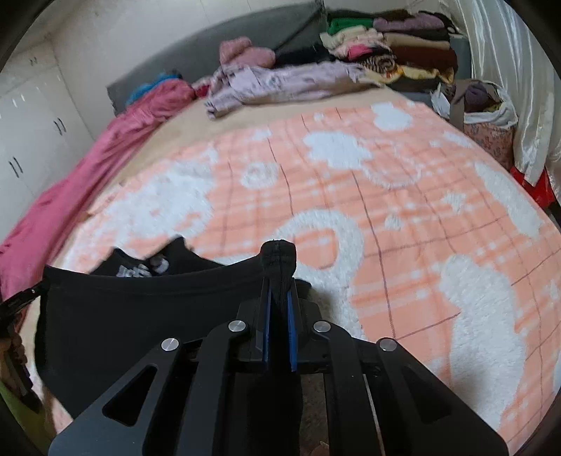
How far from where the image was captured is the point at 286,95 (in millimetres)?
550

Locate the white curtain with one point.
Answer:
[508,70]

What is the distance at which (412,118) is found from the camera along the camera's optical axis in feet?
1.081

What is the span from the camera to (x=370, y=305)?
0.478 ft

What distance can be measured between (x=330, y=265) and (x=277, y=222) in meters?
0.082

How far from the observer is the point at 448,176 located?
0.680ft

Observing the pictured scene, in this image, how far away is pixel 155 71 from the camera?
1.304 meters

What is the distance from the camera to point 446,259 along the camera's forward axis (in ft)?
0.482

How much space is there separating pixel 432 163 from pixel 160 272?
14.61 inches

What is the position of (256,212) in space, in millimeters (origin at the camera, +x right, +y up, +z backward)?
(-26, 21, -254)

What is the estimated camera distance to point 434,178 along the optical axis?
213mm

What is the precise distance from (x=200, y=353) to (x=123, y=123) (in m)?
1.233

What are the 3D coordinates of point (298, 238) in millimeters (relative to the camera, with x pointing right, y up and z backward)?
(20, -8, -212)

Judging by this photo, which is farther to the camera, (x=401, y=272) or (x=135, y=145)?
(x=135, y=145)

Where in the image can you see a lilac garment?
[281, 84]

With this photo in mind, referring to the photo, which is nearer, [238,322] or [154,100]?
[238,322]

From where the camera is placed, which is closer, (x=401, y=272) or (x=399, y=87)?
(x=401, y=272)

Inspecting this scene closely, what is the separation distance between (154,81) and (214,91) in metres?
1.117

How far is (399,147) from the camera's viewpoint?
0.890 ft
